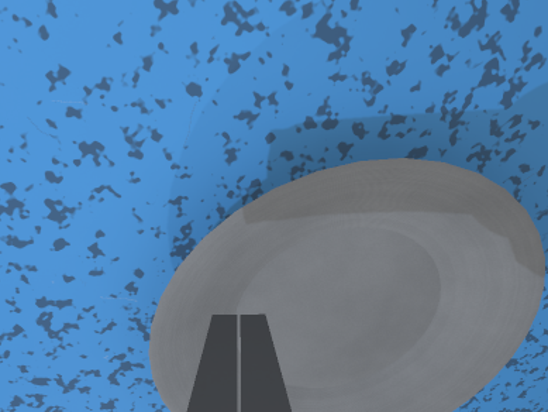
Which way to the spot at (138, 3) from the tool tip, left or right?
left
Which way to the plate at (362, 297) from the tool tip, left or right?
right
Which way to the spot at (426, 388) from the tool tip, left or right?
right
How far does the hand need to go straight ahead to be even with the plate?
approx. 9.0 centimeters
